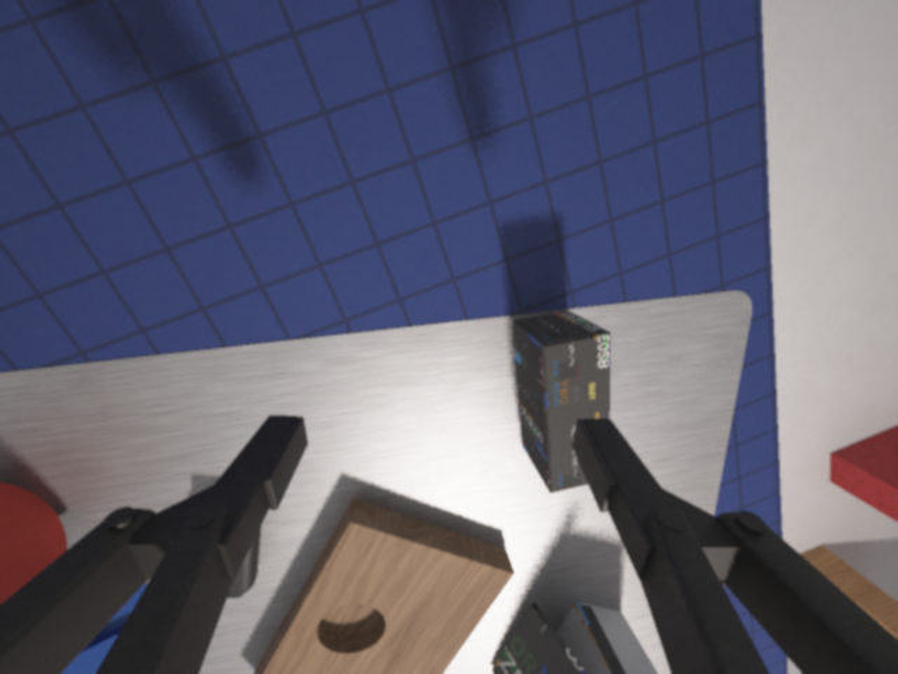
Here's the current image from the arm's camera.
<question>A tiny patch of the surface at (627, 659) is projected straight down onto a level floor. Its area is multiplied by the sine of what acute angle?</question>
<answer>0 deg</answer>
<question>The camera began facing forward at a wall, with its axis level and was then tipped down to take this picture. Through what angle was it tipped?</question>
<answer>70 deg</answer>
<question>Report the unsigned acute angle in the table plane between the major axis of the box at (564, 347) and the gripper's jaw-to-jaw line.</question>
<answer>81 deg</answer>
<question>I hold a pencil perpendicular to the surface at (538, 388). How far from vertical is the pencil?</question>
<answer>89 deg</answer>
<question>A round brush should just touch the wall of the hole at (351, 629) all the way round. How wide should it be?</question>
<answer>3 cm</answer>
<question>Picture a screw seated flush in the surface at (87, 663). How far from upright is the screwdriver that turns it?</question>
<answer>0 deg</answer>
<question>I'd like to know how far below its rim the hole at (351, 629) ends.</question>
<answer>1 cm</answer>
